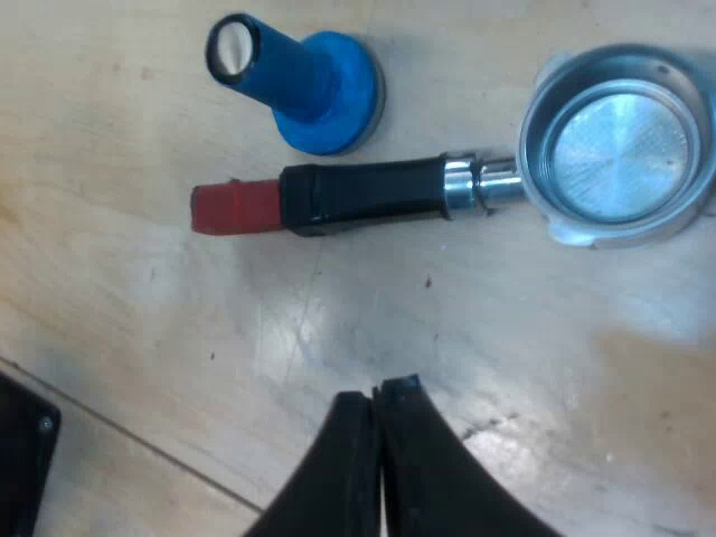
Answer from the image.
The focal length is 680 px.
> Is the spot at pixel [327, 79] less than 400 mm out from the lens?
Yes
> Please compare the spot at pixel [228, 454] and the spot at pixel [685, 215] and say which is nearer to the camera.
The spot at pixel [685, 215]
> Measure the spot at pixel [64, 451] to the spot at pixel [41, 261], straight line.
105 mm
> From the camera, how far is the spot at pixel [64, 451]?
372 mm
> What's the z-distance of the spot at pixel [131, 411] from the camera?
350 mm
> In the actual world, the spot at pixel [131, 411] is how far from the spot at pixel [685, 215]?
272 mm
